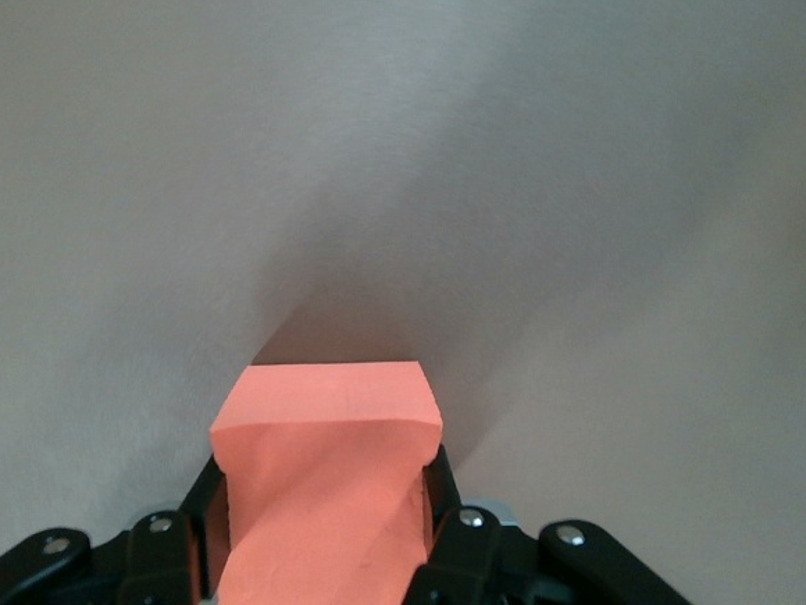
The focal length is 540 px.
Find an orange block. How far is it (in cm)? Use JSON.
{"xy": [323, 445], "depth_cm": 13.6}
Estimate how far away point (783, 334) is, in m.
0.202
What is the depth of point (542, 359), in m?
0.200
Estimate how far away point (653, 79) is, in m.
0.190
